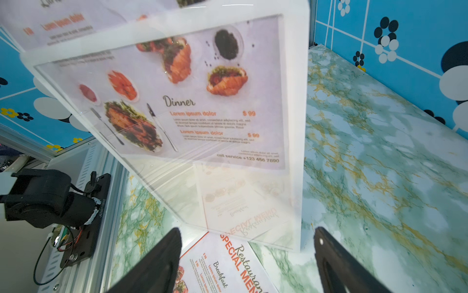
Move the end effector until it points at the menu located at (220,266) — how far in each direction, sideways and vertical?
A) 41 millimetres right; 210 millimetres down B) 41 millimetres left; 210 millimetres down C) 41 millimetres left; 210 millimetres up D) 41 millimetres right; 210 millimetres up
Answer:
B) 41 millimetres left; 210 millimetres down
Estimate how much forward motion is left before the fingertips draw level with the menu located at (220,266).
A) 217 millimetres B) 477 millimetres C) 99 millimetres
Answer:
C) 99 millimetres
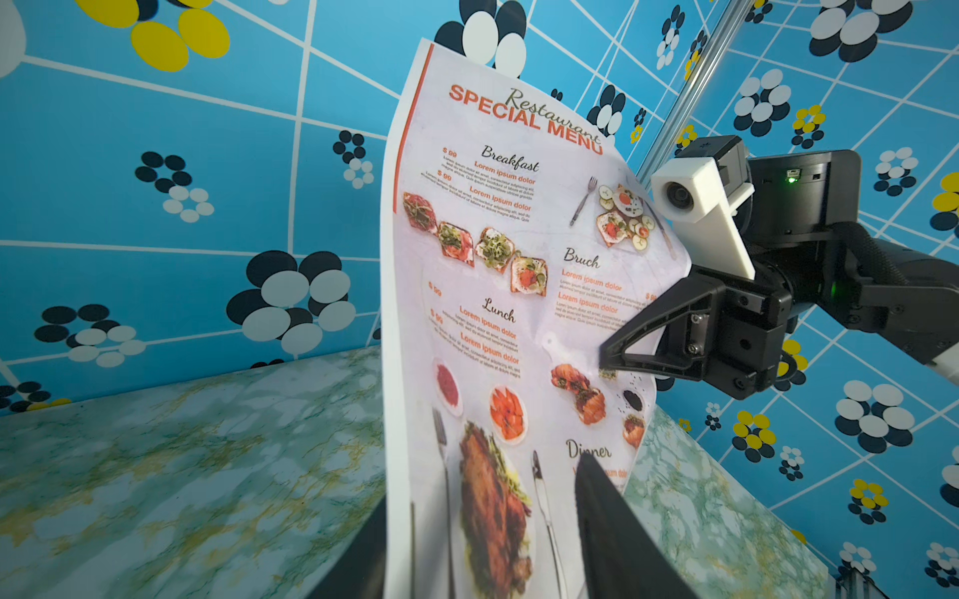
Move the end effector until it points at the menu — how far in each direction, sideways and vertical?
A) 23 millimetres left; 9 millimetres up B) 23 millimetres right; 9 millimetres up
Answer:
B) 23 millimetres right; 9 millimetres up
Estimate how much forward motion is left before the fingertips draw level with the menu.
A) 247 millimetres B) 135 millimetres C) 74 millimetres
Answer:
B) 135 millimetres
